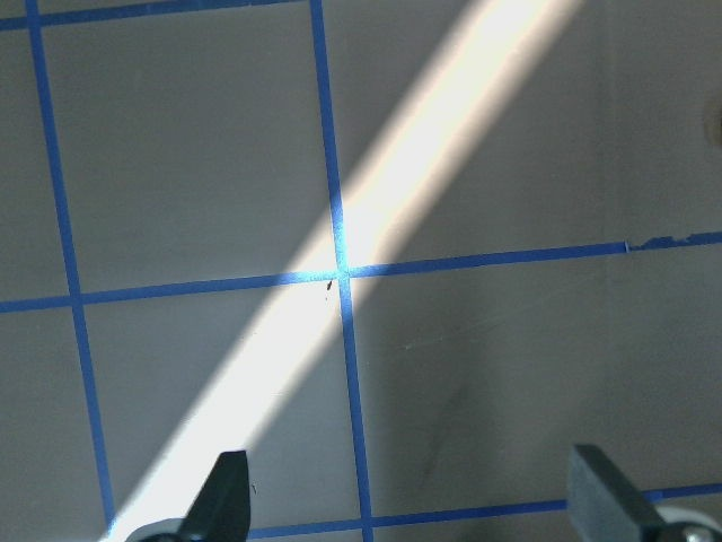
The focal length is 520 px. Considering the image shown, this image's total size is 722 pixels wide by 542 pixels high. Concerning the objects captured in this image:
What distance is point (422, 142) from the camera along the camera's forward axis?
45.5 centimetres

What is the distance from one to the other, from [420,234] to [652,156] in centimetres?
21.4

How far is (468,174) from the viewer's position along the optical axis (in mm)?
459

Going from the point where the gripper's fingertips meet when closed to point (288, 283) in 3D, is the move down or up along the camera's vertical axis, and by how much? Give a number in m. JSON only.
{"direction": "up", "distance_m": 0.046}

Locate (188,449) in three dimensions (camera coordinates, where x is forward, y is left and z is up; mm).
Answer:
(489, 166, -169)

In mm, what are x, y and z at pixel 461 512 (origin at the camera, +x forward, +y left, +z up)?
(500, -92, -232)

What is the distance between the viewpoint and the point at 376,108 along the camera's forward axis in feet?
1.479

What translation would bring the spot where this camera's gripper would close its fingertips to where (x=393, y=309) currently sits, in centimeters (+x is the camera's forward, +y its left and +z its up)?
(31.3, -1.3, 2.2)

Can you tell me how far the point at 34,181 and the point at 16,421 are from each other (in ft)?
0.734

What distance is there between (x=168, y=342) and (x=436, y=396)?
9.86 inches

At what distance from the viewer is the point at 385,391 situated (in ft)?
1.587

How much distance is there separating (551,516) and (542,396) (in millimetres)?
121

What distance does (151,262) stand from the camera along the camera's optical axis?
466 mm

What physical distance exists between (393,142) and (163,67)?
207mm

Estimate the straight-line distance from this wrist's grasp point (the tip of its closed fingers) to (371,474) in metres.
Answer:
0.360

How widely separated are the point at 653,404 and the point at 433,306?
0.228 metres

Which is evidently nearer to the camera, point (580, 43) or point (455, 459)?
point (580, 43)

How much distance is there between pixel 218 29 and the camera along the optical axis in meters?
0.441

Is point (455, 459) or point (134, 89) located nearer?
point (134, 89)

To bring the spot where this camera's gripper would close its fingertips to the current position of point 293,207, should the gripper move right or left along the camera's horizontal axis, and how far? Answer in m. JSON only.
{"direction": "left", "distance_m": 0.075}

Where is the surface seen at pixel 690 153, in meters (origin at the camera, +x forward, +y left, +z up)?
(0.457, -0.286, 0.103)

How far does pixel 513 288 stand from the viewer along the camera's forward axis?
1.549 feet

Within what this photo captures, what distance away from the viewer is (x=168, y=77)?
446 mm

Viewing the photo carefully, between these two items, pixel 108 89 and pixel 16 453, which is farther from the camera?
pixel 16 453

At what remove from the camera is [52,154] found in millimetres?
453
